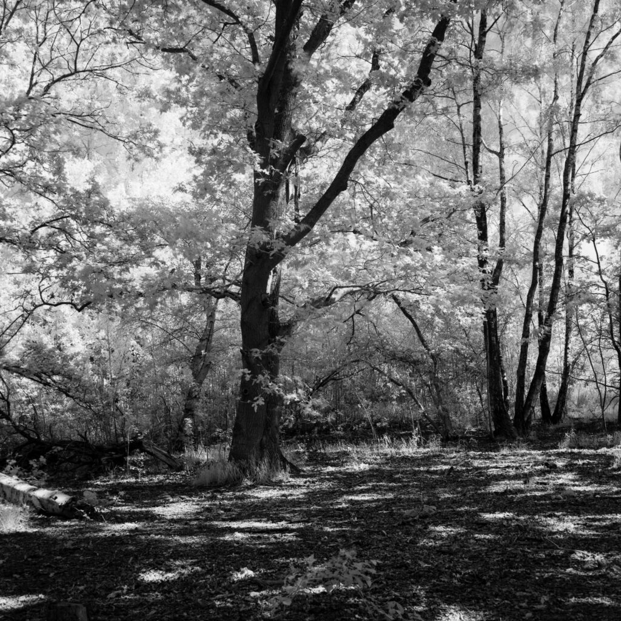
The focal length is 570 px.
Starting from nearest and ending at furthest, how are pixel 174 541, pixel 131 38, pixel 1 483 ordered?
pixel 174 541
pixel 1 483
pixel 131 38

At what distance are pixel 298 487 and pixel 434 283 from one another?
3023mm

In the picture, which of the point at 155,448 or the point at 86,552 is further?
the point at 155,448

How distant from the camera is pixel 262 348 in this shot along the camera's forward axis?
7.41 m

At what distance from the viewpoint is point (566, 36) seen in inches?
450

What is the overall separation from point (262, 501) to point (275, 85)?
4.72 m

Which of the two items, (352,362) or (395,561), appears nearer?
(395,561)

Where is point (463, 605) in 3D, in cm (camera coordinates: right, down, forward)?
(74, 144, 279)

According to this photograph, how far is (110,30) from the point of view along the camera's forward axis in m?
8.34

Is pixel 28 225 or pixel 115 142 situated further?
pixel 115 142

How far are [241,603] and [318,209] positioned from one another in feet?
15.4

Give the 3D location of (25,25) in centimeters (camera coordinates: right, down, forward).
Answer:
(-412, -412, 825)

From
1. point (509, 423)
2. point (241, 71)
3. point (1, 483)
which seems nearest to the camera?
point (1, 483)

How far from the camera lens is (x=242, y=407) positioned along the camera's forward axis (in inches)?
291

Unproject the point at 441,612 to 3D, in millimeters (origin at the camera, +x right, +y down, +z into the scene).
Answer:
(620, 1428, 2697)

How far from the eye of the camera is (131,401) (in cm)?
1120

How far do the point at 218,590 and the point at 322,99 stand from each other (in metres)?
5.86

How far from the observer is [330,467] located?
26.4ft

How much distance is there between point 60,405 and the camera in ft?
34.5

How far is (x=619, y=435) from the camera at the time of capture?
29.7 ft

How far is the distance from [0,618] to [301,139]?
5926mm

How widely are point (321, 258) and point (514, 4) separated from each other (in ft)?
12.4

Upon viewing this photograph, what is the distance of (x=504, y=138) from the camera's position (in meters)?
12.9
